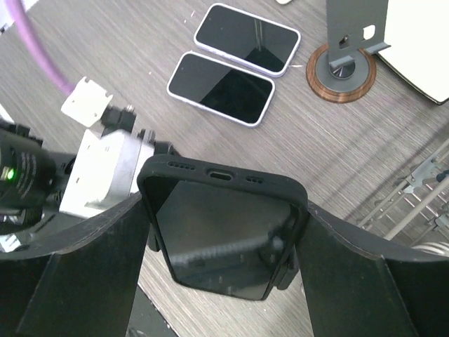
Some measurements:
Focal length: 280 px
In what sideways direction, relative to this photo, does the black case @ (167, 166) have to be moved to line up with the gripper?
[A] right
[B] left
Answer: [A] right
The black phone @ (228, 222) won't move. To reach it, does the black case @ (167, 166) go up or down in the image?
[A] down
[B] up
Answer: [A] down
